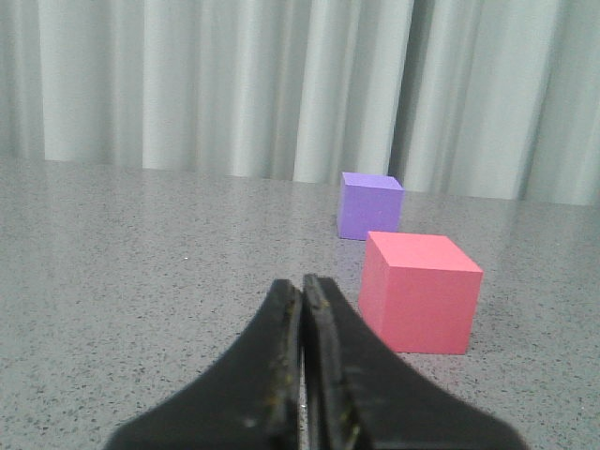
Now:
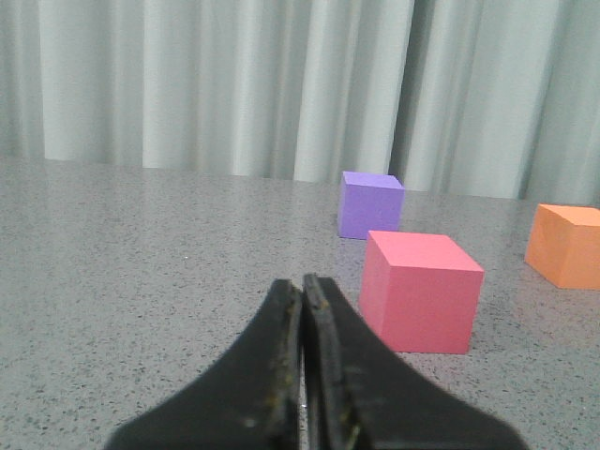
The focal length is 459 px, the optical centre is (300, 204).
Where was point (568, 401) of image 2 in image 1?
[567, 401]
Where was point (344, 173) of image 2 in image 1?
[344, 174]
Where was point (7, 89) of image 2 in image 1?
[7, 90]
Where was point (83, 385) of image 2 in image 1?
[84, 386]
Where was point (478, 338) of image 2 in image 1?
[477, 339]
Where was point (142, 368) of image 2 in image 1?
[142, 369]
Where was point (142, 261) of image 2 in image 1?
[141, 261]
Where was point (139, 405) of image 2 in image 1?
[139, 405]
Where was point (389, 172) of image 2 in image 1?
[388, 173]
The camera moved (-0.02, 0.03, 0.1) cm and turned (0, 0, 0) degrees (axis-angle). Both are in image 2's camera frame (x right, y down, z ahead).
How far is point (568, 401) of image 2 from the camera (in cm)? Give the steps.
In image 1: (567, 401)
Lens distortion: small
Corrected for the turn = (567, 401) rotated by (0, 0, 0) degrees = (567, 401)
Disparity in x = 567 - 568 = -1 px, too small to triangulate
Estimated depth: about 26.7 cm
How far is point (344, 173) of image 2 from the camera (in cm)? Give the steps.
In image 1: (344, 174)
Lens distortion: small
Corrected for the turn = (344, 174) rotated by (0, 0, 0) degrees = (344, 174)
Disparity in y = 174 - 173 = 1 px, too small to triangulate
Estimated depth: about 51.6 cm
